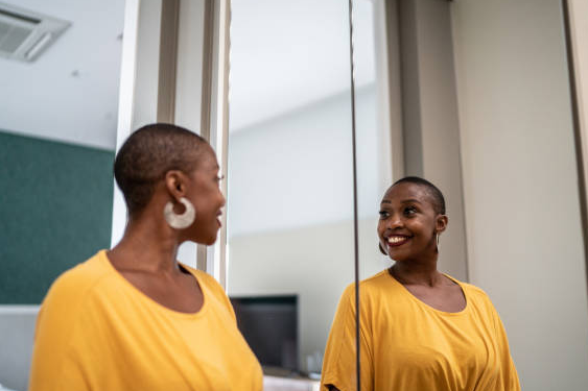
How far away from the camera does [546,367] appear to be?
1.17 meters

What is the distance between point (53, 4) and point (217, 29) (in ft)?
3.47

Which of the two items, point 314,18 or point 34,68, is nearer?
point 314,18

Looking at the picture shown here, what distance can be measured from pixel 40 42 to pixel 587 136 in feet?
6.29

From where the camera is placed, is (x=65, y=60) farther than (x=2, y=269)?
Yes

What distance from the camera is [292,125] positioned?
1015 mm

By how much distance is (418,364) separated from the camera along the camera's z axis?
0.85 metres

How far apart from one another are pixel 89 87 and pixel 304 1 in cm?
148

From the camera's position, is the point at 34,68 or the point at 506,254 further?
the point at 34,68

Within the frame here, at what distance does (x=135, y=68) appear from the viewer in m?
1.07

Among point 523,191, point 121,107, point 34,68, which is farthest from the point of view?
point 34,68

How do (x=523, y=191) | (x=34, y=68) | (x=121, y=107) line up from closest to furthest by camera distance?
(x=121, y=107)
(x=523, y=191)
(x=34, y=68)

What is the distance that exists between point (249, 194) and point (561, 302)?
81 cm

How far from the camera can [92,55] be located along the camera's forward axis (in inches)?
87.3

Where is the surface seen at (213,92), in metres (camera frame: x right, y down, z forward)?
(-0.17, -0.22, 1.08)

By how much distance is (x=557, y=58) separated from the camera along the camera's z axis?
1394 mm

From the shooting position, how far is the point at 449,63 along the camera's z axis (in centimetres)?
129

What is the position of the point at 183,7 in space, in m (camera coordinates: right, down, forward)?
(-0.24, -0.41, 1.12)

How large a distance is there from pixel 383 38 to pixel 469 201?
0.43 metres

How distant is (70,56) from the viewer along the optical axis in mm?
2182

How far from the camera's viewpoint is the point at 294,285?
0.94 m

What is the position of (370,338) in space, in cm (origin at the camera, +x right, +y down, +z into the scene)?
(13, 24, 89)

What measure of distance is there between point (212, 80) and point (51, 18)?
117 cm
